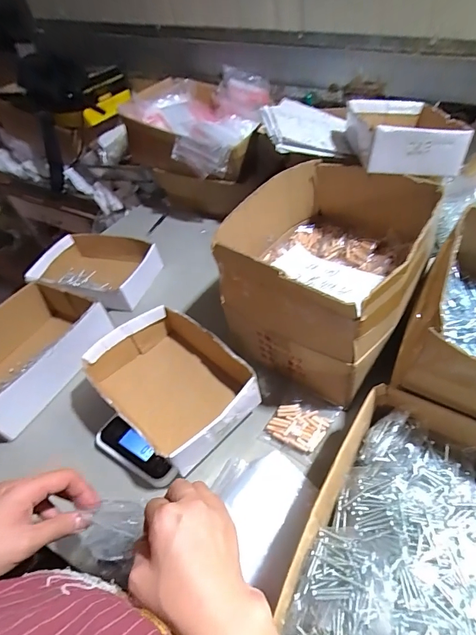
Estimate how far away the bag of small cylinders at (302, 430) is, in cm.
56.9
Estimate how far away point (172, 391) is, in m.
0.528
